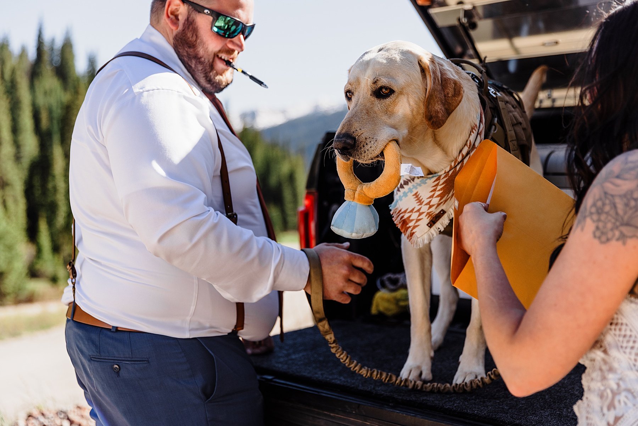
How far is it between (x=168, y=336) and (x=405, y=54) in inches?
56.2

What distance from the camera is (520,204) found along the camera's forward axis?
156 cm

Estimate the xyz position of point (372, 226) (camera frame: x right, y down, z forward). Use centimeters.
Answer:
(19, 5, 190)

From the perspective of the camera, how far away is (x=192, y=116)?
1883 mm

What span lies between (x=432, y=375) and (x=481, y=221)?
1280 millimetres

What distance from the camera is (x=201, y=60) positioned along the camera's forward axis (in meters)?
2.27

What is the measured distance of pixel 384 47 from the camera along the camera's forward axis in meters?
2.27

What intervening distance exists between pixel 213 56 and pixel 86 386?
1.41 metres

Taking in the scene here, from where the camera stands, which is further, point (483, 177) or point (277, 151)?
point (277, 151)

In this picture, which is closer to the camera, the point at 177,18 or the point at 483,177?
the point at 483,177

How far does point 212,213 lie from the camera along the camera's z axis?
5.73 ft

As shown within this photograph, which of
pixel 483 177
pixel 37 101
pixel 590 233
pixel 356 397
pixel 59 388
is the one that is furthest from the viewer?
pixel 37 101

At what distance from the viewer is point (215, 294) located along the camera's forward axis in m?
1.96

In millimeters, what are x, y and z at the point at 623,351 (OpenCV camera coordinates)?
(630, 286, 1119)

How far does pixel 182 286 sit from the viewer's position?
1.88 m

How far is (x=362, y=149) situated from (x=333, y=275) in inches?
18.8

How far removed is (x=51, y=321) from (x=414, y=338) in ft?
21.1

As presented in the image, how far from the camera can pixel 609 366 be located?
116 centimetres

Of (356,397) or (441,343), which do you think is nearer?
(356,397)

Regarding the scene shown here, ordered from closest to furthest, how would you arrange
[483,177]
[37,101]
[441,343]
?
[483,177], [441,343], [37,101]

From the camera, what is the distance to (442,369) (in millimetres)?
2504

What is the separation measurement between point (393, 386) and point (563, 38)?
93.4 inches

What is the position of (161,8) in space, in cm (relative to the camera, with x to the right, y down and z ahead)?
(-64, -83, 221)
